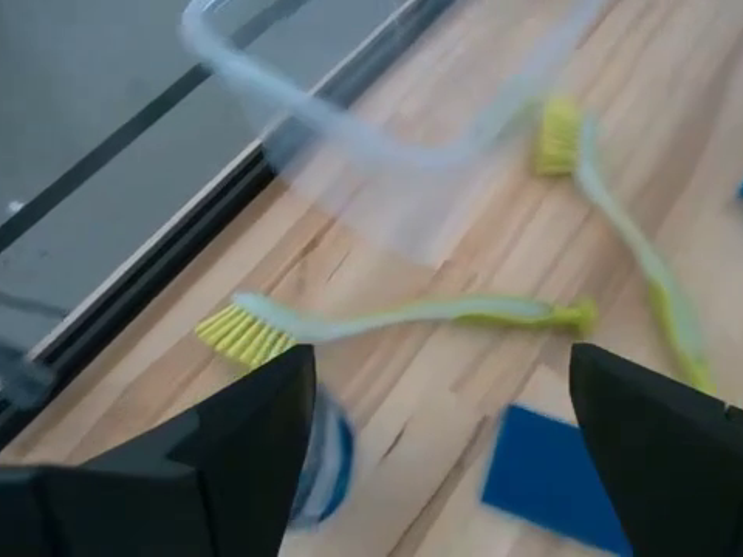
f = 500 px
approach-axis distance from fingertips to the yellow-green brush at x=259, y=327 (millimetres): 198
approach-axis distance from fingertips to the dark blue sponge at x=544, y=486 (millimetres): 144
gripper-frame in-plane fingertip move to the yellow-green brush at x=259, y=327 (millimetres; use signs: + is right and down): (-103, +82)
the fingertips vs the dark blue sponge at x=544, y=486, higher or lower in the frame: higher
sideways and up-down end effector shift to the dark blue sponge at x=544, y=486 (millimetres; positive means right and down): (+75, +162)
